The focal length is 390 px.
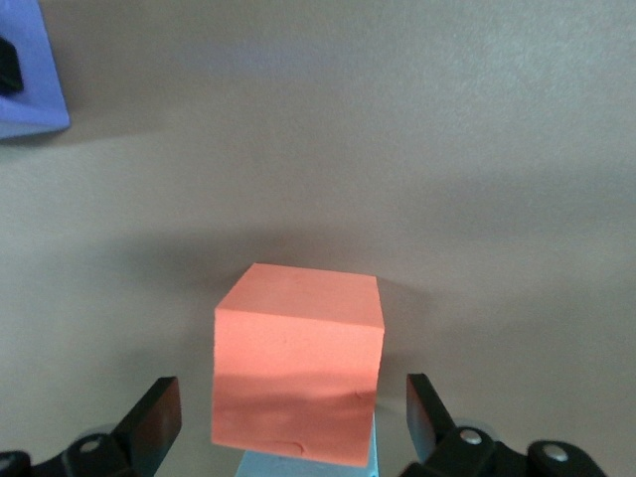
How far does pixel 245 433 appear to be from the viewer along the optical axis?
13.6cm

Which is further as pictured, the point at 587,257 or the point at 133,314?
the point at 133,314

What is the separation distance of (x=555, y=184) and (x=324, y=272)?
0.110 metres

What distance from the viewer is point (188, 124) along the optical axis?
17.5 cm

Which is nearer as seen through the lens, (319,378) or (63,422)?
(319,378)

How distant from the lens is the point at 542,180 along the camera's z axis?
168 millimetres

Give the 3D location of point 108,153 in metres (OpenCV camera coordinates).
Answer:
(-0.101, -0.041, 0.182)

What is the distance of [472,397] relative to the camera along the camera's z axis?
194 mm

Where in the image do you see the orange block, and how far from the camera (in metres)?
(299, 363), 0.129 metres

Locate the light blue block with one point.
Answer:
[309, 465]

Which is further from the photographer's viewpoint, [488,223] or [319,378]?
[488,223]

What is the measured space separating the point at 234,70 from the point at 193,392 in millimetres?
165

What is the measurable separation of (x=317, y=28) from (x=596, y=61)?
0.378 ft

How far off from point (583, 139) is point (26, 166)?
25.8 cm

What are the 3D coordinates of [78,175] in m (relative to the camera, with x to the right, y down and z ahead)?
(-0.118, -0.031, 0.185)

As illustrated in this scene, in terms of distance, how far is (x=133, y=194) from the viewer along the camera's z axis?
18.5cm

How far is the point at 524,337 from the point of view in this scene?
0.185 meters

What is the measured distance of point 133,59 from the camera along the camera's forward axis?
6.72 inches

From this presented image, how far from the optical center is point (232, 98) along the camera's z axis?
0.171m
